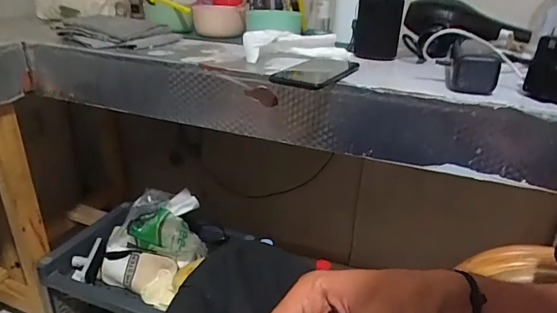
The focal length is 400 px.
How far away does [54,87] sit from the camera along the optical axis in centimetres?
75.0

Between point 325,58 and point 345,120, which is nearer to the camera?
point 345,120

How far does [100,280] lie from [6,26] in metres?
0.63

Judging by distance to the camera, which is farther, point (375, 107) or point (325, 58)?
point (325, 58)

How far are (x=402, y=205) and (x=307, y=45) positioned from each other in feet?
1.83

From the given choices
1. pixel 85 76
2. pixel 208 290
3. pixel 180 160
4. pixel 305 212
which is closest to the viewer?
pixel 208 290

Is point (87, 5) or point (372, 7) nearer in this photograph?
point (372, 7)

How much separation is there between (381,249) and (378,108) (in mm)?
636

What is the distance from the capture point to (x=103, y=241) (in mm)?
987

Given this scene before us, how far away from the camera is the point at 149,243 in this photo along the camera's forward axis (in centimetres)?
87.5

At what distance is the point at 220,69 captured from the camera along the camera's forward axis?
1.975 ft

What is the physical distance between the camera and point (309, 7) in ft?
2.81

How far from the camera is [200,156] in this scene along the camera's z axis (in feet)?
4.44

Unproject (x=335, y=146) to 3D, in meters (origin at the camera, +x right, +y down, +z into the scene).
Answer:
(0.081, -0.015, 0.568)

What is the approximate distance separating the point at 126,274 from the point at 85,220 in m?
0.50

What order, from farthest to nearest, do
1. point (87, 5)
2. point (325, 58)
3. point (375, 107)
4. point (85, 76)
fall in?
point (87, 5), point (85, 76), point (325, 58), point (375, 107)

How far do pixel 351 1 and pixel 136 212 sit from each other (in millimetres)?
641

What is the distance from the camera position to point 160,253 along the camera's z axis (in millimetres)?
884

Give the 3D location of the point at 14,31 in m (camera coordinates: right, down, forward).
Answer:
(-0.623, -0.294, 0.943)

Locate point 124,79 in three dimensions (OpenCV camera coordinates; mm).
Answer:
(-260, -131, 675)

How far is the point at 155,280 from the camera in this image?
860 millimetres

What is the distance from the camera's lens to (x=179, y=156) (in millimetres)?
1422

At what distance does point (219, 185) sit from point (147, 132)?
0.31 meters
